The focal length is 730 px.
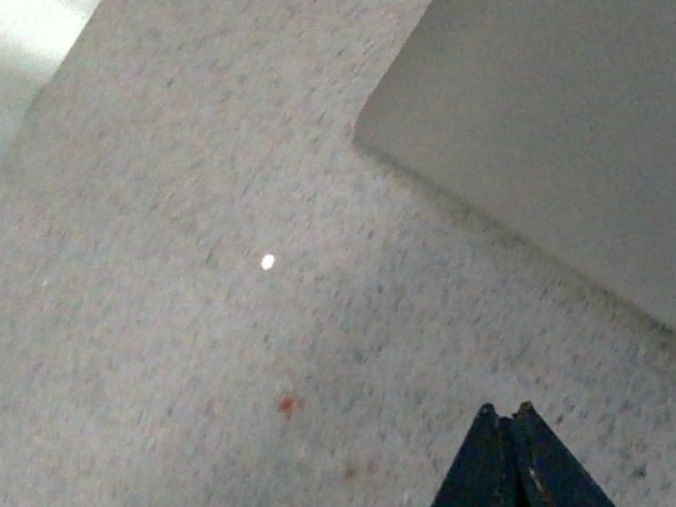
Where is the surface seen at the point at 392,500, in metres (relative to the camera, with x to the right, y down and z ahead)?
(0.021, 0.095, 0.275)

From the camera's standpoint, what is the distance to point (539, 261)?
0.271m

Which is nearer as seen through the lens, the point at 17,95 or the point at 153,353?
the point at 153,353

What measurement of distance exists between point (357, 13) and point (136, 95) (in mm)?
145

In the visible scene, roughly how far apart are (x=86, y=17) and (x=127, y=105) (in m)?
0.083

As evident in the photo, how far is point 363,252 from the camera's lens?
31.5 cm

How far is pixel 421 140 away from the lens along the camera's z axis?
0.304 metres

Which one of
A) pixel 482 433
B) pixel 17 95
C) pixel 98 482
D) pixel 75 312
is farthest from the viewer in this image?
pixel 17 95

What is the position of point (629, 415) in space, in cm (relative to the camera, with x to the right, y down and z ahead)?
(10.0, 5.6, 23.7)

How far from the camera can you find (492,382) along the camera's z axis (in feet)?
0.877

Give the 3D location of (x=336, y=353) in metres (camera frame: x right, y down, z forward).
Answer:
(0.000, 0.043, 0.308)

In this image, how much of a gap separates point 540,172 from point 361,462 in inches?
5.29

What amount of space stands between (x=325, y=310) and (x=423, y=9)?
14.6 cm

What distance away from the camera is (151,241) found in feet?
1.273

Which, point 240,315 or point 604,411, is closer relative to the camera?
point 604,411

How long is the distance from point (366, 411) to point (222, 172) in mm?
150

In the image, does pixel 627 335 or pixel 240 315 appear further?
pixel 240 315

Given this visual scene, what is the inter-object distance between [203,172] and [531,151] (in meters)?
0.177

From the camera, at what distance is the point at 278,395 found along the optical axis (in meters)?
0.318

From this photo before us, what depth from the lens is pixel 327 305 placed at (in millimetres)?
318

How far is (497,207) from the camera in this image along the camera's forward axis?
278 mm

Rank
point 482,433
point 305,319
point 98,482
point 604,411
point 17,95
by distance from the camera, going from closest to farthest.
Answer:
point 482,433
point 604,411
point 305,319
point 98,482
point 17,95

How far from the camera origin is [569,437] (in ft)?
0.808
